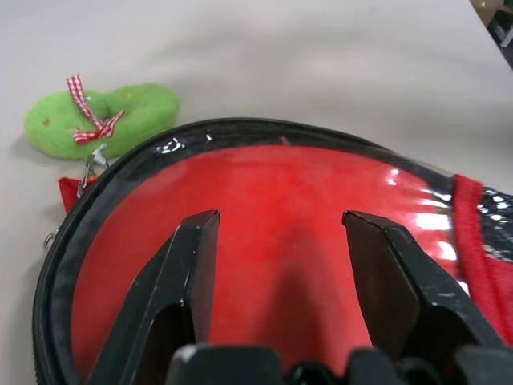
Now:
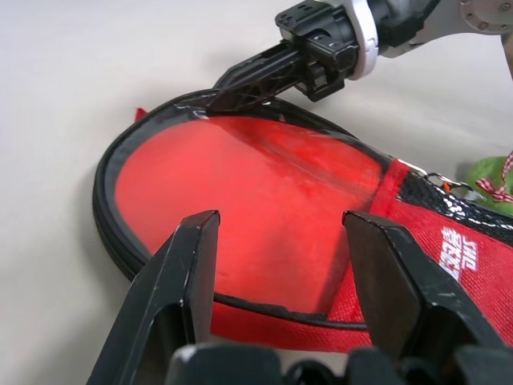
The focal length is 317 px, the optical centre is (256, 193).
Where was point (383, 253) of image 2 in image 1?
on the gripper
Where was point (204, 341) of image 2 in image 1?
on the gripper
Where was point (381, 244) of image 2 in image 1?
on the gripper
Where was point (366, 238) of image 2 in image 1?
on the gripper
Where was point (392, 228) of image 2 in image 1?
on the gripper
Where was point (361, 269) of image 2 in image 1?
on the gripper
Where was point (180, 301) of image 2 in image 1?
on the gripper
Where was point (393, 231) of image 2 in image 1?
on the gripper
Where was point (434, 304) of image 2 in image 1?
on the gripper
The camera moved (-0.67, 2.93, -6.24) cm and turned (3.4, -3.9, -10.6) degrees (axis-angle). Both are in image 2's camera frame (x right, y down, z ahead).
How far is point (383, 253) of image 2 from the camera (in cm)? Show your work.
Match in image 1: it moves with the camera, so can't triangulate
Depth ≈ 7.6 cm
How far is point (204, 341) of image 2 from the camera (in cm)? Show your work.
Match in image 1: it moves with the camera, so can't triangulate
Depth ≈ 7.0 cm
